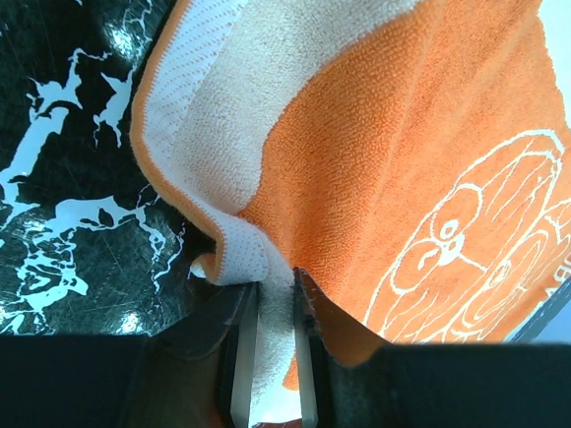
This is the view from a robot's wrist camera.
Along the camera's viewing axis, pixel (450, 287) is 34.0 cm out.
From the camera's viewpoint, the farther of pixel (410, 235) and pixel (254, 315) is pixel (410, 235).
The Euclidean distance from pixel (61, 63) to pixel (489, 212) measures 29.8 cm.
The z-distance from the camera to pixel (61, 63) is 10.3 cm.
Pixel (180, 154) sits 13.1 cm from the camera.
